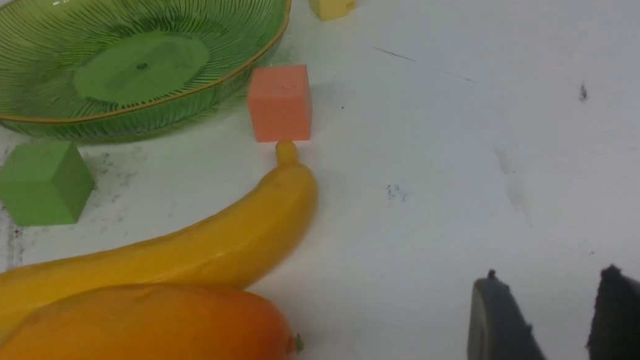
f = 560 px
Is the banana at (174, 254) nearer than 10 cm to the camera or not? no
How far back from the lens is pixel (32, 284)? 25.3 cm
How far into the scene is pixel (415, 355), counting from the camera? 24.5 cm
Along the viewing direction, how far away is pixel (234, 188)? 33.6 cm
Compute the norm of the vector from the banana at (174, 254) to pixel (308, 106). 15.0 cm
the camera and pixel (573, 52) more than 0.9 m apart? no
